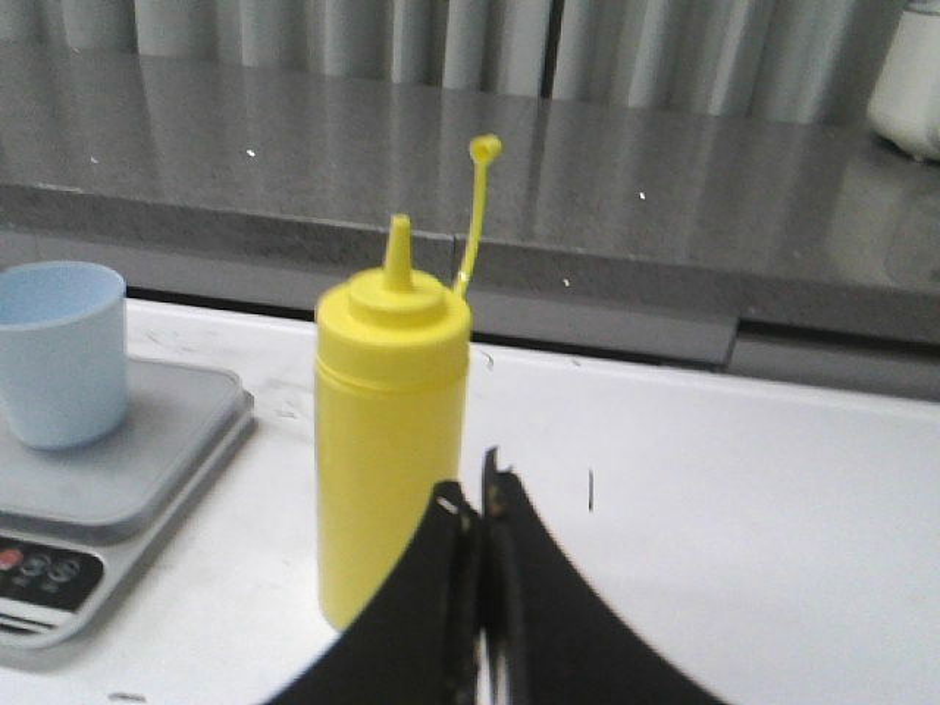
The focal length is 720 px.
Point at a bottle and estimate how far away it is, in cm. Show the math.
Pixel: (392, 344)
Edges: (316, 369), (465, 388)
Span in the image = sqrt((465 - 316)**2 + (388 - 369)**2) = 150 px
Real span ~ 5.9 cm
Depth = focal length * real span / span in the image = 720 * 5.9 / 150 = 28.3 cm
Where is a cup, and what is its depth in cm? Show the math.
Pixel: (63, 359)
Edges: (63, 262), (63, 448)
Span in the image = 448 - 262 = 186 px
Real span ~ 9.9 cm
Depth = focal length * real span / span in the image = 720 * 9.9 / 186 = 38.3 cm
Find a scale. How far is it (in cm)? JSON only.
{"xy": [93, 510], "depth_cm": 35.4}
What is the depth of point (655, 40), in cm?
100.1
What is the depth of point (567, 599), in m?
0.079
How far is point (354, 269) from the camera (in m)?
0.570
